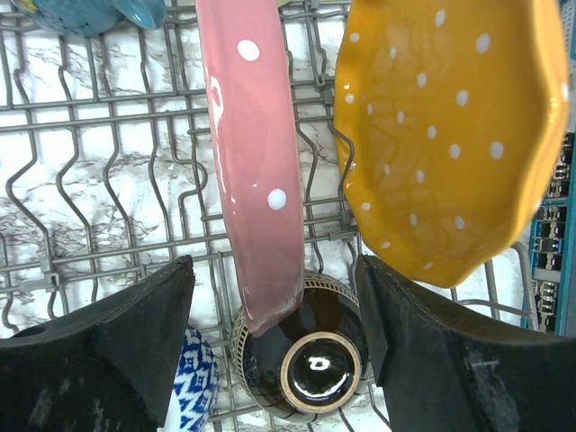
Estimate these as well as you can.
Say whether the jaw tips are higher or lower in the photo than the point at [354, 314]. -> Higher.
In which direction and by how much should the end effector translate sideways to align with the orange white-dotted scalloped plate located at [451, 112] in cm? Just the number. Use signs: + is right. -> +9.0
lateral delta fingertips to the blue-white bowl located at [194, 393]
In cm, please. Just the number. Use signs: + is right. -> -5.9
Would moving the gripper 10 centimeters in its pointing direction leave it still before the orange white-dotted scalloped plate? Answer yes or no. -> No.
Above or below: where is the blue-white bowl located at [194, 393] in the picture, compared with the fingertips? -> Below.
